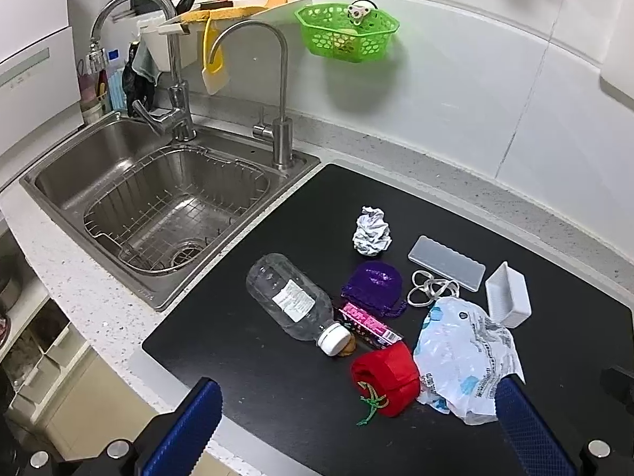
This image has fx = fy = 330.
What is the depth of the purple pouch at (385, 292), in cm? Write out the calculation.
Actual span ≈ 8.0 cm
Opposite edges: (352, 273), (406, 305)
Span in pixels = √((406 − 352)² + (305 − 273)²) = 63 px
Depth = focal length × actual span ÷ span in pixels = 330 × 8.0 ÷ 63 = 41.9 cm
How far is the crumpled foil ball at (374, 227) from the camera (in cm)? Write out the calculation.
Actual span ≈ 6.8 cm
Opposite edges: (368, 256), (379, 208)
Span in pixels = √((379 − 368)² + (256 − 208)²) = 49 px
Depth = focal length × actual span ÷ span in pixels = 330 × 6.8 ÷ 49 = 45.8 cm
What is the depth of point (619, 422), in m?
0.326
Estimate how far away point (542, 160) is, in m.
0.449
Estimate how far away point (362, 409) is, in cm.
32.0
